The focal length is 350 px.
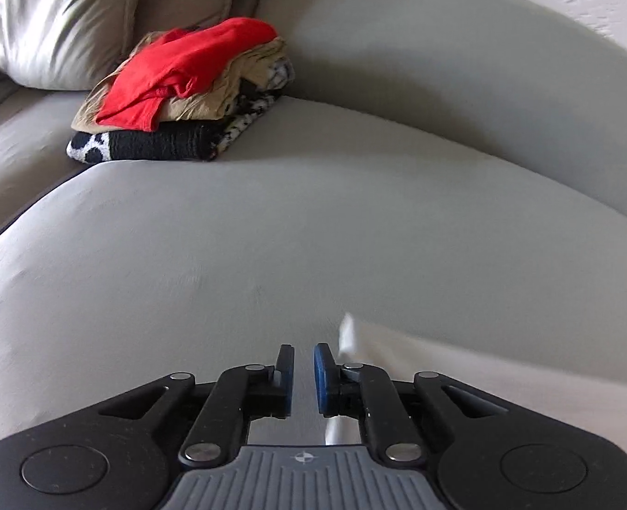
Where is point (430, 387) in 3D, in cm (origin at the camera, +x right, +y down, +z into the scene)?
(3.3, 3.7, 8.7)

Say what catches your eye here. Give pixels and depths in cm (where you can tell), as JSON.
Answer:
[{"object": "loose pillow", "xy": [64, 15]}, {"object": "big light grey sofa", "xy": [280, 223], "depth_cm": 27.5}]

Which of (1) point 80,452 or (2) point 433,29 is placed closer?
(1) point 80,452

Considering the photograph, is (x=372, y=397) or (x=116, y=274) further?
(x=116, y=274)

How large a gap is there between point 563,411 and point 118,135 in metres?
0.521

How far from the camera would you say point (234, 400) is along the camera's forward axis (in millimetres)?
78

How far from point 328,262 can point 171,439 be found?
0.623 feet

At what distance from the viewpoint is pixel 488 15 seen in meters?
0.365

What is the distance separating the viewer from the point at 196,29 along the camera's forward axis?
1.566 feet

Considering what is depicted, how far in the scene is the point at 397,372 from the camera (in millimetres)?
179

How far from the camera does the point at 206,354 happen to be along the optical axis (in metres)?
0.184

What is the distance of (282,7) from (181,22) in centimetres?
18.3

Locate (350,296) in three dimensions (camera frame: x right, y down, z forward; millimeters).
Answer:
(24, 28, 225)

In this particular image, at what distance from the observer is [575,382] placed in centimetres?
17.7

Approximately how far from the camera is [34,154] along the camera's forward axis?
38.0cm

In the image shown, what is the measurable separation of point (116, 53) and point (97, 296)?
0.521m

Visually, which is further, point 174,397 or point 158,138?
point 158,138

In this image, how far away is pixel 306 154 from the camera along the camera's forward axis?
1.179 feet
